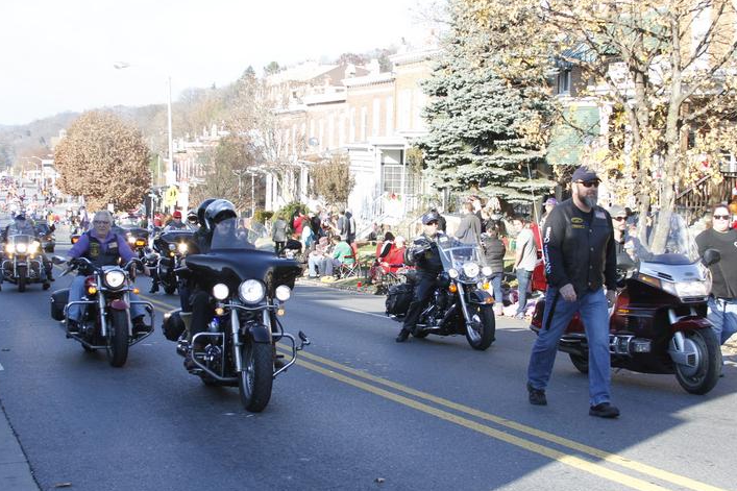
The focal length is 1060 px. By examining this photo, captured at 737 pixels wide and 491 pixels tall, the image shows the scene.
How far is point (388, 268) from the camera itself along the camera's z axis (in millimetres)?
23527

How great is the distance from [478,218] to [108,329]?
367 inches

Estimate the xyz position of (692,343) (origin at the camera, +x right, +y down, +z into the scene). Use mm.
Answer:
(3051, 922, 9981)

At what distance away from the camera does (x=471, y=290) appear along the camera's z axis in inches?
539

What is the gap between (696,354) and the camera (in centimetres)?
991

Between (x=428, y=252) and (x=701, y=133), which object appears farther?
(x=701, y=133)

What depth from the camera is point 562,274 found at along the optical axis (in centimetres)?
889

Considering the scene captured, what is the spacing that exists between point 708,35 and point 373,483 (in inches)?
598

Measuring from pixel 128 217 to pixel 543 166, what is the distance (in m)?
13.6

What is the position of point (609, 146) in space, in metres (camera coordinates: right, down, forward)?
(4.89, -2.01, 21.48)

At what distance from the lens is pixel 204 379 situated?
10.3 metres

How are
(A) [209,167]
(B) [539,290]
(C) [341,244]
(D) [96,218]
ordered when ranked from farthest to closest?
1. (A) [209,167]
2. (C) [341,244]
3. (B) [539,290]
4. (D) [96,218]

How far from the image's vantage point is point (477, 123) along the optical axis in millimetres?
32879

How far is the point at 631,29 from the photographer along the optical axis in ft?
62.5

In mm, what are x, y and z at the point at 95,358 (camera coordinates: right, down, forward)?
(-3264, 1345, 12731)

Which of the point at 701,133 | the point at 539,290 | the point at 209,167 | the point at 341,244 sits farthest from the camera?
the point at 209,167

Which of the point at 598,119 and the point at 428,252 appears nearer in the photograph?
the point at 428,252

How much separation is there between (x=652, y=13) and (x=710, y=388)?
11.4 metres

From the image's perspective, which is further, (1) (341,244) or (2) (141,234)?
(1) (341,244)

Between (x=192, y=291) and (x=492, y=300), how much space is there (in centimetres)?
455

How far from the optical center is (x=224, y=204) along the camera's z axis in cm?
1029

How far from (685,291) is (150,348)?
22.6 ft

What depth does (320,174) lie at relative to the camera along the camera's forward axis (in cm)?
5096
